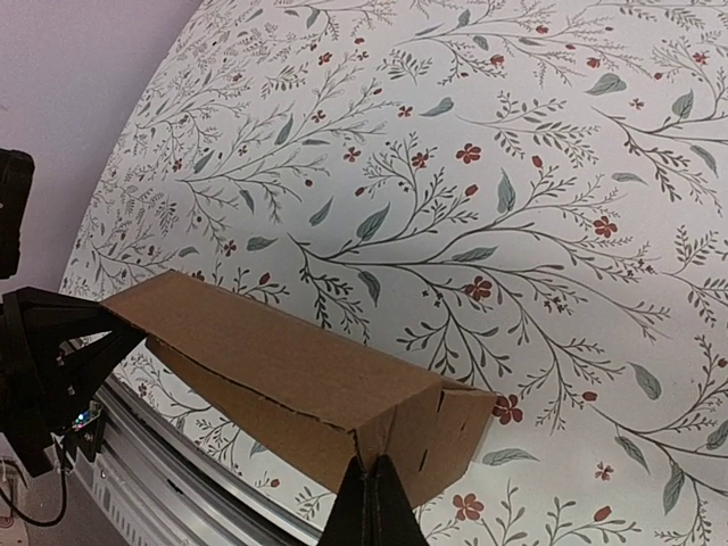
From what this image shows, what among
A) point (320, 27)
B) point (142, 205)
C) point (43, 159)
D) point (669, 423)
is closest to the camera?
point (669, 423)

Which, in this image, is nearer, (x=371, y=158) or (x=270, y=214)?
(x=371, y=158)

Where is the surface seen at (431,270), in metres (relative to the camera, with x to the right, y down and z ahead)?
(0.042, 0.000, 0.244)

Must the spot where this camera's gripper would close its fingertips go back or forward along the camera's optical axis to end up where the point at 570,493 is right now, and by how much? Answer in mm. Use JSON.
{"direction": "forward", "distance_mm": 78}

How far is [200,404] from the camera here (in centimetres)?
29.3

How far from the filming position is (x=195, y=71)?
46.9 cm

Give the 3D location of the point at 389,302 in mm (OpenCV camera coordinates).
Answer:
(15, 20, 250)

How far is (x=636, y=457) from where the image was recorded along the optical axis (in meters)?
0.161

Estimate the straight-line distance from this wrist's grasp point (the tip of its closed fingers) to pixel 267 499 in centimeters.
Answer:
20.5

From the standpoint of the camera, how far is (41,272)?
0.472 m

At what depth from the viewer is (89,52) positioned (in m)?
0.460

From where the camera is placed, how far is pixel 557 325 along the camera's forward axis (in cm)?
20.2

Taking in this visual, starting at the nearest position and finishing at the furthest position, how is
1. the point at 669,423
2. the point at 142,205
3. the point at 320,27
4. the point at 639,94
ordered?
the point at 669,423 → the point at 639,94 → the point at 320,27 → the point at 142,205

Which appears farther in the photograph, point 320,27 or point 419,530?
point 320,27

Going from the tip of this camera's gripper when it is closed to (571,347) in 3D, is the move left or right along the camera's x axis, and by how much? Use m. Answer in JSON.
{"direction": "right", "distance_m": 0.115}

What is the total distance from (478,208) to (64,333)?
25.0 cm

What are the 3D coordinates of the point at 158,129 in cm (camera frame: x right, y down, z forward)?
(-28.5, -19.5, 45.9)

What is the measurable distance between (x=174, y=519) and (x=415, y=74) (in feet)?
1.464

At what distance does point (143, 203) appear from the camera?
41.8 centimetres

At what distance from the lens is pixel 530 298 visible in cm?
21.3

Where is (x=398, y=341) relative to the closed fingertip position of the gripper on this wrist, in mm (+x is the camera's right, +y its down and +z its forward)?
(19, -8, 147)

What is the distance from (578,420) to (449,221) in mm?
147

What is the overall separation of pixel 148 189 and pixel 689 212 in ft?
1.744

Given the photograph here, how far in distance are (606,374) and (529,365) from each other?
0.152ft

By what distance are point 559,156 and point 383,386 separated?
0.207 metres

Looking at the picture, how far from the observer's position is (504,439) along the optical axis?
196 millimetres

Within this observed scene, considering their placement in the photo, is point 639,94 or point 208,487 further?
point 208,487
